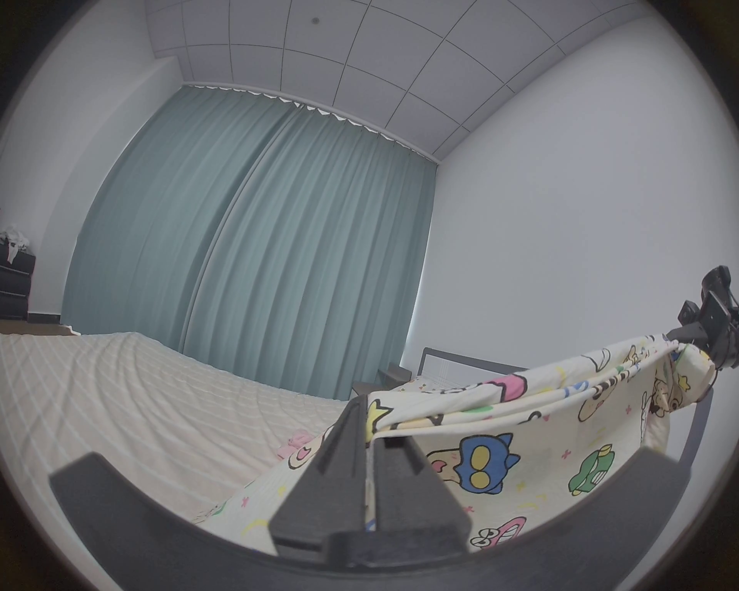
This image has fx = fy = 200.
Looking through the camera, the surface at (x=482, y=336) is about 0.950 meters away.
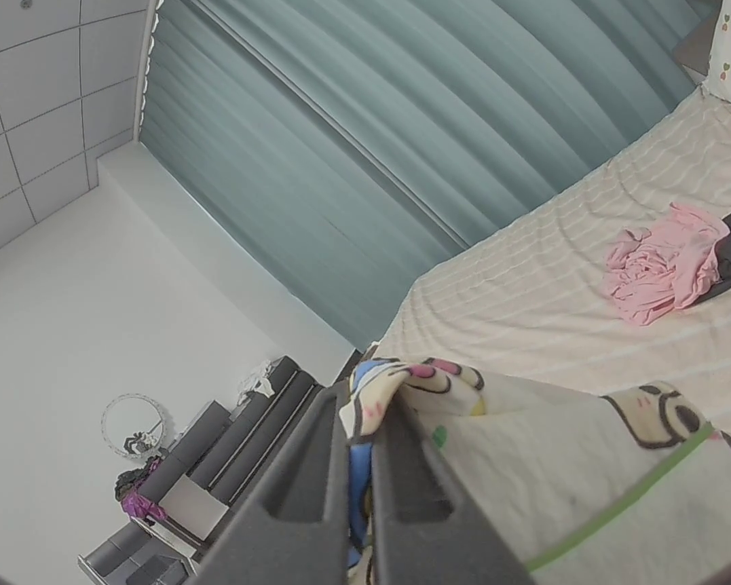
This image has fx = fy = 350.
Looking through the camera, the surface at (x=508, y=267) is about 1.236 meters away.
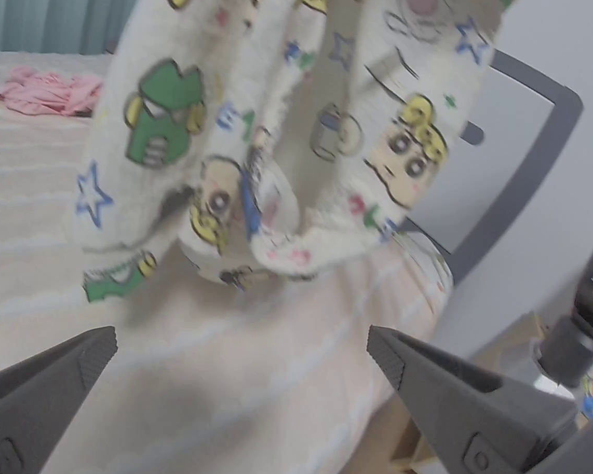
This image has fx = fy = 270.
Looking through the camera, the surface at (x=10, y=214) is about 0.202 meters away.
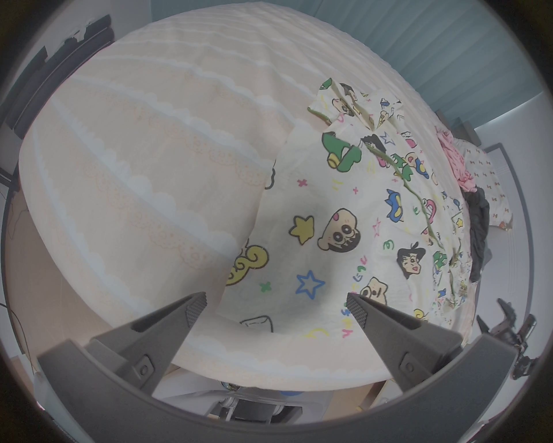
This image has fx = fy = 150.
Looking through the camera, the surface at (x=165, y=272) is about 0.090 meters away.
